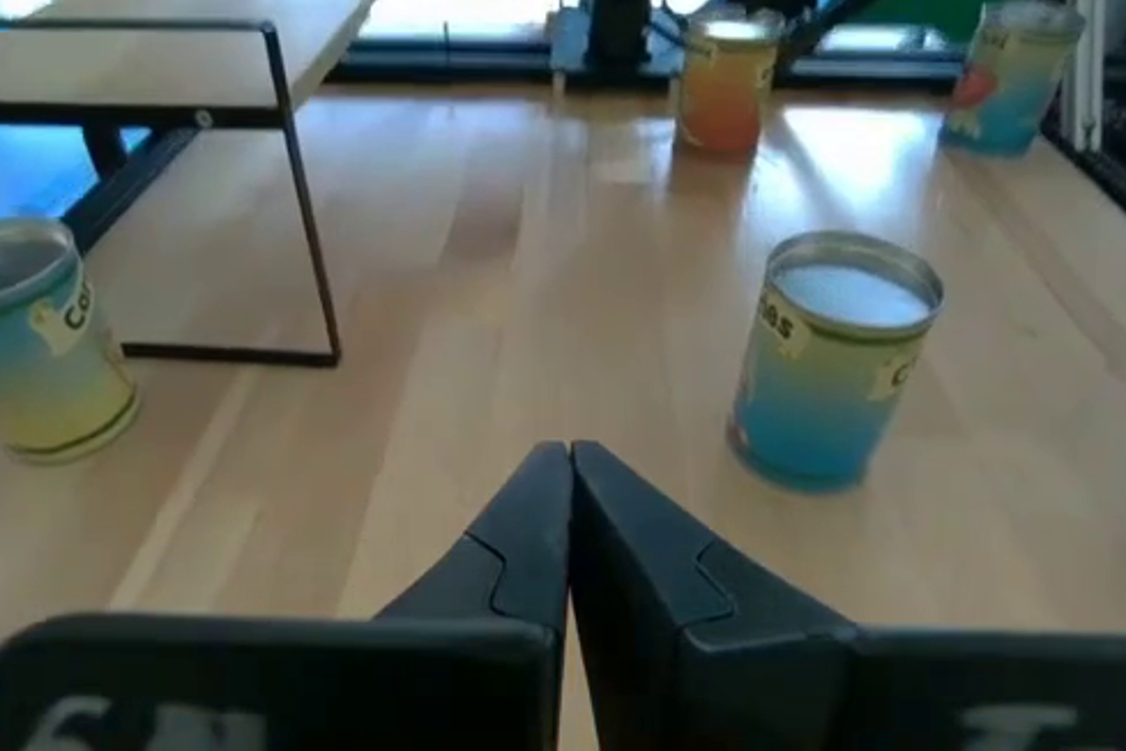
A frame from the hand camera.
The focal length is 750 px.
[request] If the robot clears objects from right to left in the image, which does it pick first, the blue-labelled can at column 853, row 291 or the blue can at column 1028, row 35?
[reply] The blue can
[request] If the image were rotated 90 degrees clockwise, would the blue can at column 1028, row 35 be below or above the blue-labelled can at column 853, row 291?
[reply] Below
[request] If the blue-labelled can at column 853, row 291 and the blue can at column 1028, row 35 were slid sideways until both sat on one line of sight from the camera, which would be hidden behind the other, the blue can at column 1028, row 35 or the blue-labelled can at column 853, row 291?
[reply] The blue can
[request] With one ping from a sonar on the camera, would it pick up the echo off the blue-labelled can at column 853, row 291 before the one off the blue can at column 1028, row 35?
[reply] Yes
